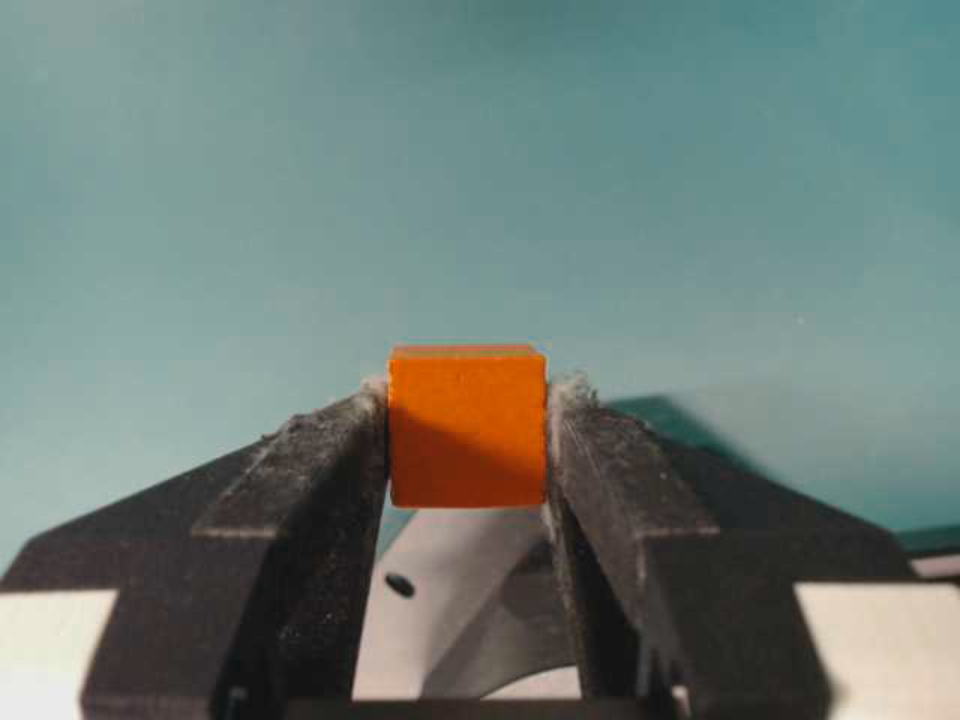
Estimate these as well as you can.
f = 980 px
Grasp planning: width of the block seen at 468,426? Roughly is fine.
2 centimeters
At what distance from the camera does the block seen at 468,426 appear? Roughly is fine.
14 centimeters
